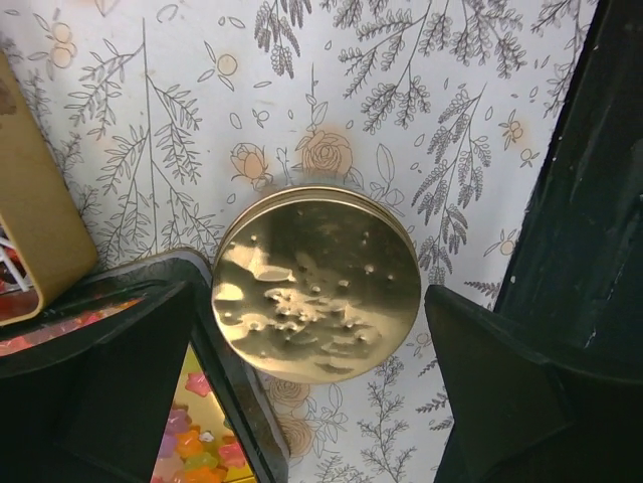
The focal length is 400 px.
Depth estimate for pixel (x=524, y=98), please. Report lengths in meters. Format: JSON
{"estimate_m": 0.195}
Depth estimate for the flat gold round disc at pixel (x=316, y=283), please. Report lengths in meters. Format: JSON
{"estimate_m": 0.152}
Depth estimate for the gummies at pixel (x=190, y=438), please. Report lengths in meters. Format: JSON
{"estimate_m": 0.252}
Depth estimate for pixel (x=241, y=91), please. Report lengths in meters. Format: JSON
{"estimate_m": 0.190}
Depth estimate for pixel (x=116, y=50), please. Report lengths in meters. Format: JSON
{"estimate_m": 0.182}
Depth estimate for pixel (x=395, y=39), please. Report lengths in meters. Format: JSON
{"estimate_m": 0.185}
